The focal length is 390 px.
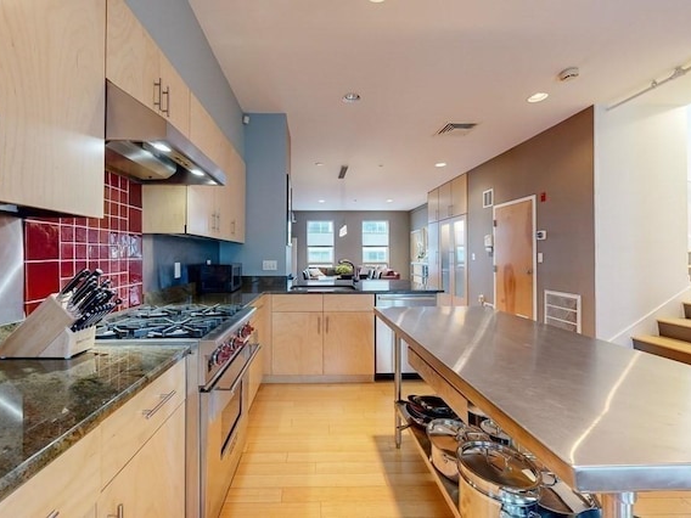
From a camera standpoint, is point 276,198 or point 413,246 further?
point 413,246

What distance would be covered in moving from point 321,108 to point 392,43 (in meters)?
1.31

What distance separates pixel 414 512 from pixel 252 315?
1376 mm

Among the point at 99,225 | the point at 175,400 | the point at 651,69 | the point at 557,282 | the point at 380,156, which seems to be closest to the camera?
the point at 175,400

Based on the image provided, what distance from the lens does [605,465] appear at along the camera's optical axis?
0.61 m

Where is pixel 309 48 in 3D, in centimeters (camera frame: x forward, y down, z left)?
(278, -149, 25)

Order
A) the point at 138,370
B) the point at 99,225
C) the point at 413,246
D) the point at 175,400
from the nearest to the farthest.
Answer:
the point at 138,370
the point at 175,400
the point at 99,225
the point at 413,246

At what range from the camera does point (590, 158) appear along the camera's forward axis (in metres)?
3.89

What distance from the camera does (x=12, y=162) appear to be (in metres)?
0.93

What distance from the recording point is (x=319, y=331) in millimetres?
3571

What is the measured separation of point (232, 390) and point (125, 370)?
74 cm

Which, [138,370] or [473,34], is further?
[473,34]

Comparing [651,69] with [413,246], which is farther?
[413,246]

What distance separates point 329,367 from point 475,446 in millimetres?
2223

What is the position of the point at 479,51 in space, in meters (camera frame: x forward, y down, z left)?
(2.82, -1.50, -0.97)

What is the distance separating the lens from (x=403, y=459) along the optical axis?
226 centimetres

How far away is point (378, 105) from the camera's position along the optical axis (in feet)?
12.5

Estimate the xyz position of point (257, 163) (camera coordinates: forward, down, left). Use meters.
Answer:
(3.99, -0.96, 0.89)

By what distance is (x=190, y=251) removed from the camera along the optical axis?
3151mm

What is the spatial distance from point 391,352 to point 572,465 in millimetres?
3077

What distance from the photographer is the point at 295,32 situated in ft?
8.50

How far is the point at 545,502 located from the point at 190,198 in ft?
7.25

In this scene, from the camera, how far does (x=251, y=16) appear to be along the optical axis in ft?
7.96
